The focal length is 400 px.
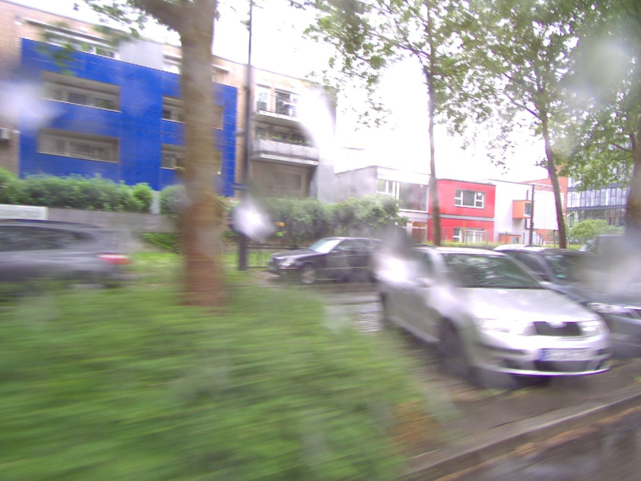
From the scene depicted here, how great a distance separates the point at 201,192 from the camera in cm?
423

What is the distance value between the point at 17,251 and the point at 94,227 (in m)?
1.14

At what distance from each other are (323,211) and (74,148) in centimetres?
1452

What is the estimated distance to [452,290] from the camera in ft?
14.8

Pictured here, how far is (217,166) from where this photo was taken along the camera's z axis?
4435mm

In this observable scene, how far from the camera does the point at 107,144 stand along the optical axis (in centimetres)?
2371

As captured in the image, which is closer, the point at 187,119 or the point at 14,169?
the point at 187,119

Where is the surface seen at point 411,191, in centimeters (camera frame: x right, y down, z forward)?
(935, -481, 4177)

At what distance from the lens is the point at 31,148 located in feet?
66.8

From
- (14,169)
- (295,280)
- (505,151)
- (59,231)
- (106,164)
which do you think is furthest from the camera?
(106,164)

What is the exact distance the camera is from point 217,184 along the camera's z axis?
14.5 ft

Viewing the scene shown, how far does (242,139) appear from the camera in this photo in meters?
12.7

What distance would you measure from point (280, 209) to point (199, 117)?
69.8ft

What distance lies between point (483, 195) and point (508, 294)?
39313mm

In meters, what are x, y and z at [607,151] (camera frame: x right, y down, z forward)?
(21.51, -6.41, 30.73)

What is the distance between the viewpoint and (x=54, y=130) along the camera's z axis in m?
22.3

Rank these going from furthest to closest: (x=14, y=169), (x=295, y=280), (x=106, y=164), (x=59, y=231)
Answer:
(x=106, y=164) → (x=14, y=169) → (x=59, y=231) → (x=295, y=280)

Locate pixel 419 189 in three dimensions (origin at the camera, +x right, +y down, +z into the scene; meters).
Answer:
(9.91, -4.90, 40.51)

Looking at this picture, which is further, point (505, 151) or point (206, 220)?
point (505, 151)

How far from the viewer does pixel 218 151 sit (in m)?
4.46

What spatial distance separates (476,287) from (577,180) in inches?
1325

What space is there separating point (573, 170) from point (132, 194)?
33.2 m

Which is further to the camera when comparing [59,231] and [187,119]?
[59,231]
